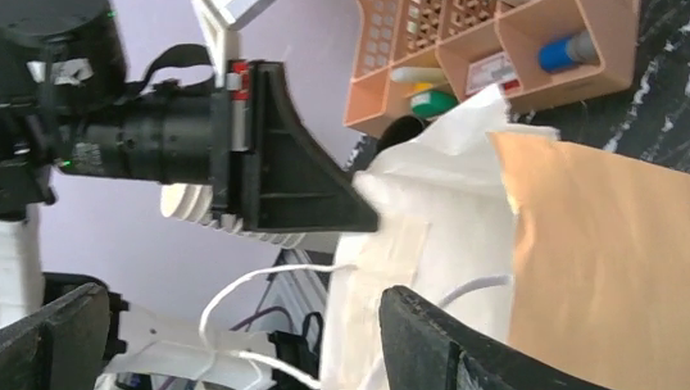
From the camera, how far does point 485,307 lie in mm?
331

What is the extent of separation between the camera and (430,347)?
0.106 meters

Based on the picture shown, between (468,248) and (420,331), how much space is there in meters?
0.238

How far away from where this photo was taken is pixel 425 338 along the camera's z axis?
11.0cm

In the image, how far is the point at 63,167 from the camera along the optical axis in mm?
327

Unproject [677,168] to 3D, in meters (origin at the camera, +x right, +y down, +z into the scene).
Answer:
(0.263, -0.020, 0.482)

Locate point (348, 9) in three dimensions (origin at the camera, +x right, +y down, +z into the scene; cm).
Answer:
(0.1, -27.7, 85.9)

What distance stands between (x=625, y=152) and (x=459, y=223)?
255 millimetres

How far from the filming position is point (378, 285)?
1.162 feet

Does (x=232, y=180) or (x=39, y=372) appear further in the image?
(x=232, y=180)

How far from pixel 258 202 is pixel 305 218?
0.034m

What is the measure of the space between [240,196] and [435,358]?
9.60 inches

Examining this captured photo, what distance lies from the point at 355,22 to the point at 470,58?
28.0cm

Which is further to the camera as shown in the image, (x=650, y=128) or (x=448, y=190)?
(x=650, y=128)

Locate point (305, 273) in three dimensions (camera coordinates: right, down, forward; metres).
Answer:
(-0.066, 0.130, 0.907)

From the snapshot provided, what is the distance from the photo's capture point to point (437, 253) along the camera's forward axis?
352mm

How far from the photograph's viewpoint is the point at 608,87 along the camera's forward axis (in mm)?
548

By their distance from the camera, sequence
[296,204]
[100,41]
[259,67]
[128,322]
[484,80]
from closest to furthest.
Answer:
[100,41], [259,67], [296,204], [128,322], [484,80]

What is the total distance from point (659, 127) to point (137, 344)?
51.2 cm

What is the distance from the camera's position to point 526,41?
590 millimetres

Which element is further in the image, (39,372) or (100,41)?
(100,41)

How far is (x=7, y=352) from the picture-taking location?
0.279 ft

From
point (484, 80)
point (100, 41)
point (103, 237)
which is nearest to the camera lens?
point (100, 41)
